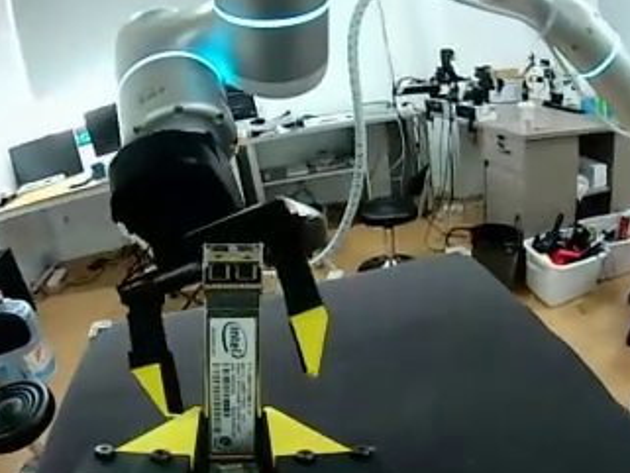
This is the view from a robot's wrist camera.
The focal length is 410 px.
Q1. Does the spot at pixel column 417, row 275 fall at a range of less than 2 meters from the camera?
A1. Yes

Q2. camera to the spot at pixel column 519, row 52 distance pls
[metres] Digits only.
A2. 2.79

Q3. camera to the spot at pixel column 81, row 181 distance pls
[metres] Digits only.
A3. 2.39

